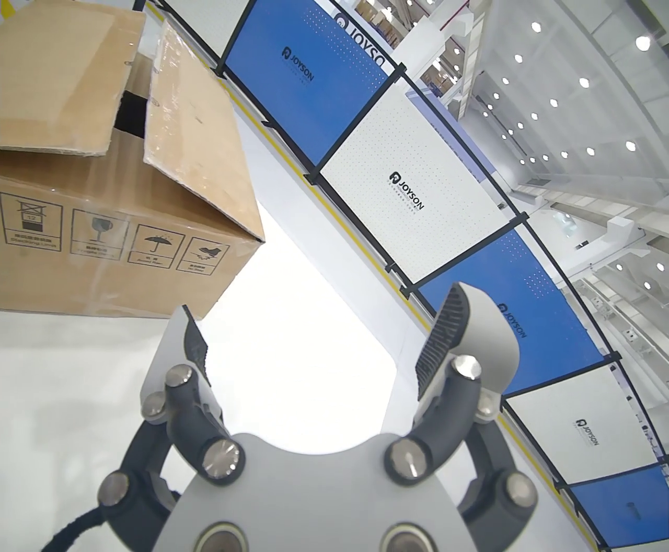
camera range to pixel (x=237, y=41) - 2.2m
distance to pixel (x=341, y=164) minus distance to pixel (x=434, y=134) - 0.4m
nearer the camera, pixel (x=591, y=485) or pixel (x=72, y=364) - Pixel (x=72, y=364)
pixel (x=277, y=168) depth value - 2.2m
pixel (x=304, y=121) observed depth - 2.4m
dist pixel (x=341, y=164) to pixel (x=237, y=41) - 1.5m
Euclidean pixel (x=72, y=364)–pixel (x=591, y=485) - 4.1m
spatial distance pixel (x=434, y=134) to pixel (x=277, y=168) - 1.3m
